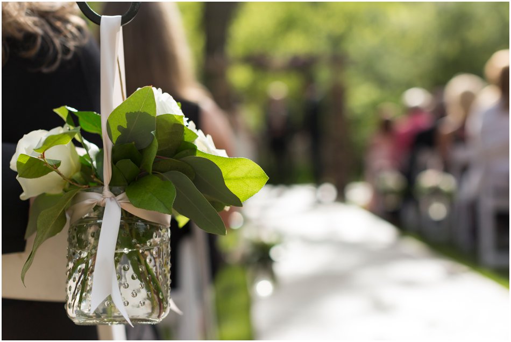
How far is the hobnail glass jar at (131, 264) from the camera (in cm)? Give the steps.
Endpoints: (98, 204), (98, 324)
Real size ≈ 17.9 cm
Apparent size = 324 − 204 = 120 px
Focal length ≈ 610 px
Distance from the camera = focal length × real size / apparent size = 610 × 17.9 / 120 = 91.0 cm
